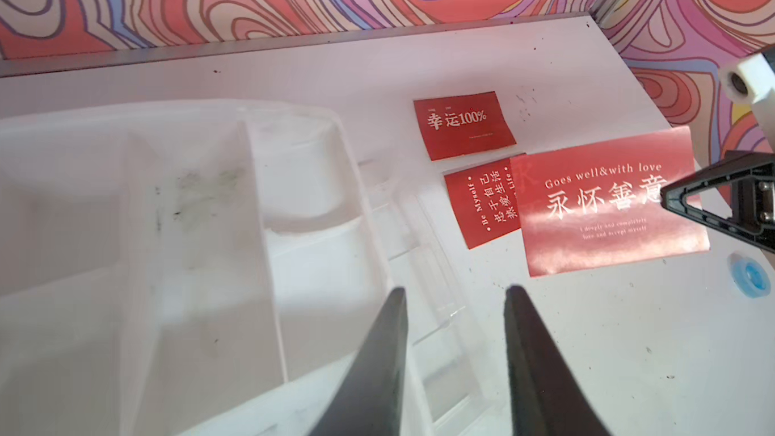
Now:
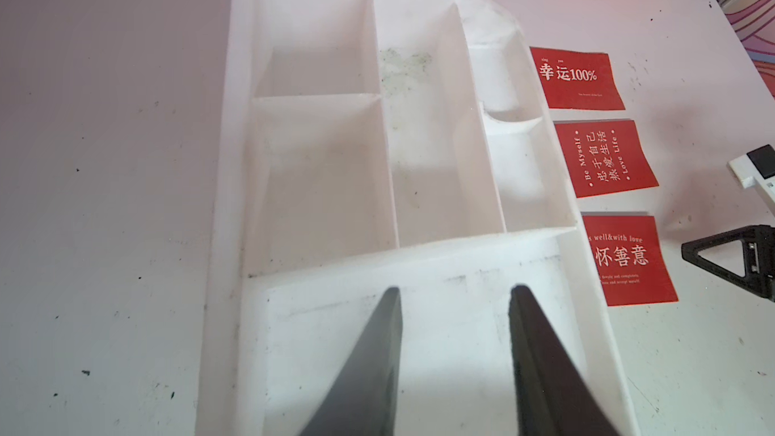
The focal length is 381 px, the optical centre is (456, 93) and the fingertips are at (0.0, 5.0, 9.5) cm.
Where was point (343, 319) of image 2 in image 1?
out of view
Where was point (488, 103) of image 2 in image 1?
[304, 211]
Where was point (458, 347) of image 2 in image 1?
out of view
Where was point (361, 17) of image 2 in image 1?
[123, 163]
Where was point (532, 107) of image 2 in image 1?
[355, 203]
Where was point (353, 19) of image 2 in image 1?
[118, 164]
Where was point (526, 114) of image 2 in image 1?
[352, 211]
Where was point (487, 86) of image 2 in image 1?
[309, 188]
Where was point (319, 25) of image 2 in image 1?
[80, 176]
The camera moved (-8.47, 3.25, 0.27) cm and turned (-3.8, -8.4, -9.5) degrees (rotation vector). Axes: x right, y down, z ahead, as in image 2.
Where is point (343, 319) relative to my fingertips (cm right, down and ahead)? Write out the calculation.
In image 1: out of view, so can't triangulate
Depth by eye ≈ 17.2 cm
Right of the camera ≈ -5.1 cm
Down from the camera ≈ 9.6 cm
From the fingertips = (right, down, depth) - fingertips = (-5.1, 9.6, 17.2) - (0.0, 5.0, 9.5) = (-5.1, 4.6, 7.7) cm
Is that point where the fingertips would close? no
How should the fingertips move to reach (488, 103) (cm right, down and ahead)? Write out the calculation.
In image 1: (304, 211)
Lens distortion: small
Corrected for the turn = (304, 211) rotated by (3.8, 8.4, 9.5) degrees = (353, 159)
Shift in x = 353 - 488 = -135 px
Pixels from centre = 353 - 456 = -103 px
Depth = (focal length · move right - pixels from centre · move ahead) / shift = (381 · (-8.47) - (-103) · 0.27) / (-135) = (-3227.07 - (-27.81)) / (-135) = -3199.26 / (-135) = 23.7 cm
Right of the camera = (x - centre x) · depth / focal length = (488 - 456) · 23.7 / 381 = 2.0 cm
Down from the camera = (y - centre y) · depth / focal length = (103 - 93) · 23.7 / 381 = 0.6 cm
From the fingertips = (right, down, depth) - fingertips = (2.0, 0.6, 23.7) - (0.0, 5.0, 9.5) = (2.0, -4.4, 14.2) cm
Is that point where the fingertips would close? no
